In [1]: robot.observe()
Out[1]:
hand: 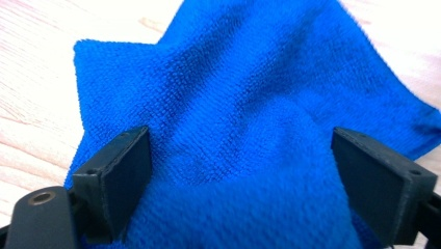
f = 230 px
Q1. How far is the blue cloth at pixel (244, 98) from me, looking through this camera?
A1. 10.4 cm

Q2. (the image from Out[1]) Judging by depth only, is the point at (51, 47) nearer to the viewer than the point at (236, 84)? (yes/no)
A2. no

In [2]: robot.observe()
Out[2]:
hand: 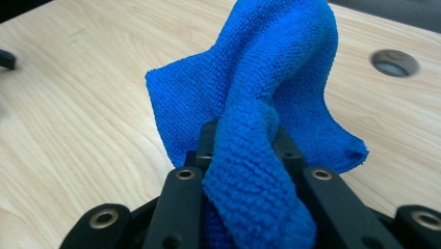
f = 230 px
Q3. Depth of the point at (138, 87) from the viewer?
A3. 27.3 cm

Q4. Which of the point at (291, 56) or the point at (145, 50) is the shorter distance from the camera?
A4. the point at (291, 56)

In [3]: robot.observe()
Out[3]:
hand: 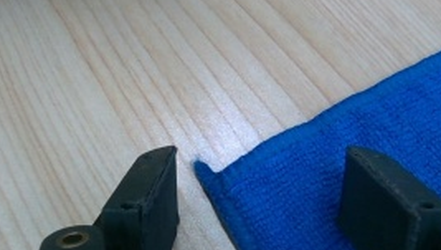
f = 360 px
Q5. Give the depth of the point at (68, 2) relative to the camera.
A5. 15.4 cm

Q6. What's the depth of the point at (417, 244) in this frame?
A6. 6.3 cm

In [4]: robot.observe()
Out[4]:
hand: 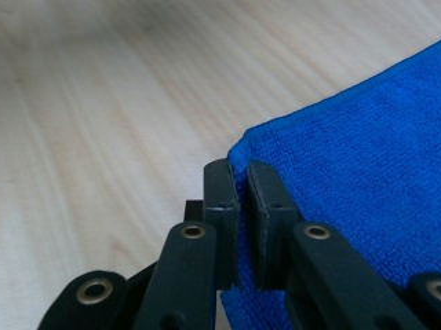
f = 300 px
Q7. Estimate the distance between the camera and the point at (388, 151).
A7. 12.5 cm

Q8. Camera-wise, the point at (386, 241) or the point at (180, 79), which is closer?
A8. the point at (386, 241)

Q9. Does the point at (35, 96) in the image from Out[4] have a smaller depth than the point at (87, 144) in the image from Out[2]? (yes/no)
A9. yes

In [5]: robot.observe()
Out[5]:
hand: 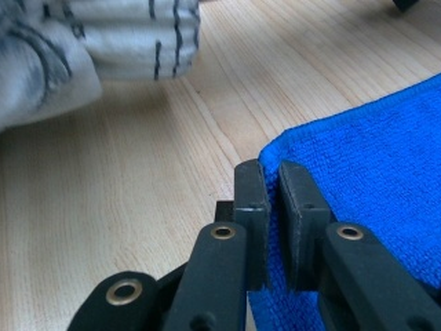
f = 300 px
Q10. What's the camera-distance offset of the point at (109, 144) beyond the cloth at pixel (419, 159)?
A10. 4.7 cm

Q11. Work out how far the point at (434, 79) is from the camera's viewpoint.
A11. 15.3 cm

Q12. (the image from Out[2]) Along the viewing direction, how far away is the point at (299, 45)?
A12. 9.5 cm

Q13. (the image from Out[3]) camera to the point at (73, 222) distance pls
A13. 10.9 cm

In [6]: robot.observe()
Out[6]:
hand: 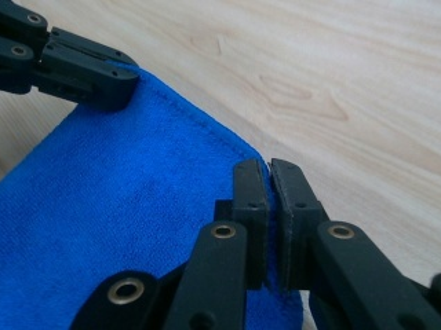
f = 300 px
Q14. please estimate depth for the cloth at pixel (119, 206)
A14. 14.4 cm

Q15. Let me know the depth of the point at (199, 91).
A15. 19.4 cm

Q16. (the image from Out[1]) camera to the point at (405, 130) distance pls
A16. 9.7 cm

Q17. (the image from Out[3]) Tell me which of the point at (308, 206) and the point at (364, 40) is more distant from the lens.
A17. the point at (364, 40)

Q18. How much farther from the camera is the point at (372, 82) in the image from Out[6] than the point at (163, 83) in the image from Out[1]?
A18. 7.1 cm

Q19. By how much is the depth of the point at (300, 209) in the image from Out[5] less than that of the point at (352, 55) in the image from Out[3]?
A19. 6.3 cm

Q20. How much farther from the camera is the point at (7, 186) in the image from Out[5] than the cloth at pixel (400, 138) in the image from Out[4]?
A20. 2.5 cm

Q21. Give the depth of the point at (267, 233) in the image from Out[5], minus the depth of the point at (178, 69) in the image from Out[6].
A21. -13.2 cm

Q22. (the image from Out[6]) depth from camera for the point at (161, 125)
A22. 14.7 cm

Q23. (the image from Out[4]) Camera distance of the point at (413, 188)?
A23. 11.1 cm

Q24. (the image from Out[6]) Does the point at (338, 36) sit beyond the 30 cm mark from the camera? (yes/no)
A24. no

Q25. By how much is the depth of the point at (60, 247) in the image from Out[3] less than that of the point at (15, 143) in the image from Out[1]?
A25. 5.9 cm

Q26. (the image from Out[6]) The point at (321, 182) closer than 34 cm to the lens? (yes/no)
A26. yes

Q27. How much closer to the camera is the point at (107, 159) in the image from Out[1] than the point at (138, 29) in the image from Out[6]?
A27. 17.7 cm

